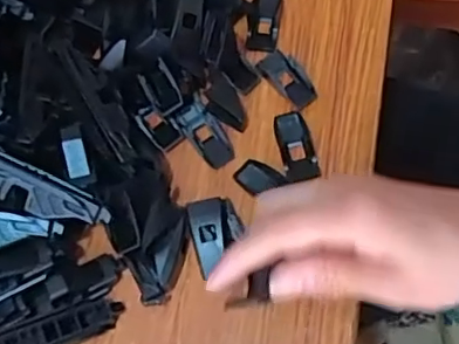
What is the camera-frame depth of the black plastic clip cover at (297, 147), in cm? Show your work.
Opposite edges: (286, 112), (305, 180)
Real span parallel to the image plane ≈ 3.9 cm
Span in the image = √((305 - 286)² + (180 - 112)²) = 71 px
Focal length ≈ 660 px
Depth = focal length × real span / span in the image = 660 × 3.9 / 71 = 36.3 cm
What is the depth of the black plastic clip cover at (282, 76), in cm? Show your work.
Opposite edges: (264, 54), (313, 102)
Real span parallel to the image plane ≈ 4.0 cm
Span in the image = √((313 - 264)² + (102 - 54)²) = 69 px
Depth = focal length × real span / span in the image = 660 × 4.0 / 69 = 38.3 cm
